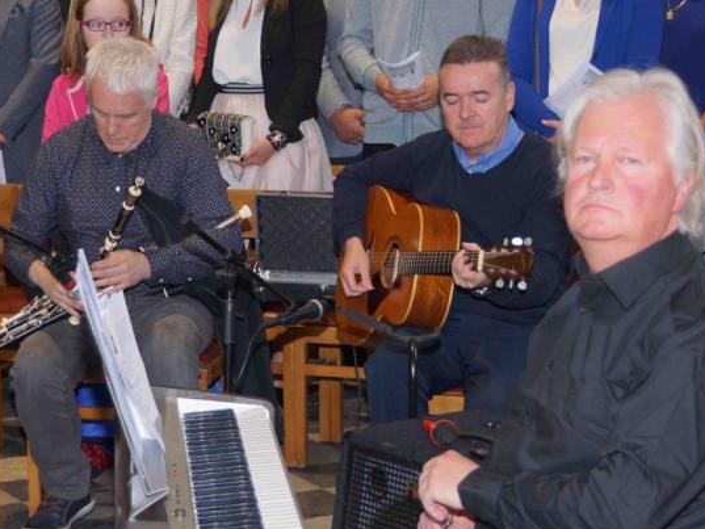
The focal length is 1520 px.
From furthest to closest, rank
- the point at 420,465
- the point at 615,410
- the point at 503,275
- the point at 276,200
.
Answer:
1. the point at 276,200
2. the point at 503,275
3. the point at 420,465
4. the point at 615,410

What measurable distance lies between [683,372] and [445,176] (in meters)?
2.23

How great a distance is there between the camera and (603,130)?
7.14 feet

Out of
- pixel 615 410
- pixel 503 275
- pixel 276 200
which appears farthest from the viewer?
pixel 276 200

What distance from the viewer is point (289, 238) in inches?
195

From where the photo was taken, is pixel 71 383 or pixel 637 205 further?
pixel 71 383

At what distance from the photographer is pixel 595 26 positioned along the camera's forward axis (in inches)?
188

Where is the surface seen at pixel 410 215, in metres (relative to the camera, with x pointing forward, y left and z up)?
(4.16, -0.16, 0.13)

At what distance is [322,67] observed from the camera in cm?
564

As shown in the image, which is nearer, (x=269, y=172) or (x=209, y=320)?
(x=209, y=320)

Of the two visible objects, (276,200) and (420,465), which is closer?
(420,465)

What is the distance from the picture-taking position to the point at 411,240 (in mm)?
4122

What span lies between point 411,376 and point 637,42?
64.5 inches

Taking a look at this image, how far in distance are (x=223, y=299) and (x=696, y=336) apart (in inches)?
76.1

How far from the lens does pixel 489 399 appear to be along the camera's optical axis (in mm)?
3953

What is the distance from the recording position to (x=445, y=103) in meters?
4.11

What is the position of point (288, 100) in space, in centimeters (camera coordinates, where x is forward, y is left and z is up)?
(544, 23, 59)

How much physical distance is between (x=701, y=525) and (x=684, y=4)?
367 centimetres

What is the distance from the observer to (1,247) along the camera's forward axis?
558cm

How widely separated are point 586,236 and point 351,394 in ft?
13.2

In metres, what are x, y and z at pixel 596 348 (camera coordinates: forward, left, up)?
(2.11, -0.34, -0.12)

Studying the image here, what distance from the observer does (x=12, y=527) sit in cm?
440

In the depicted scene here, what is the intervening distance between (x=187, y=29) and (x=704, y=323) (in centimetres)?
385
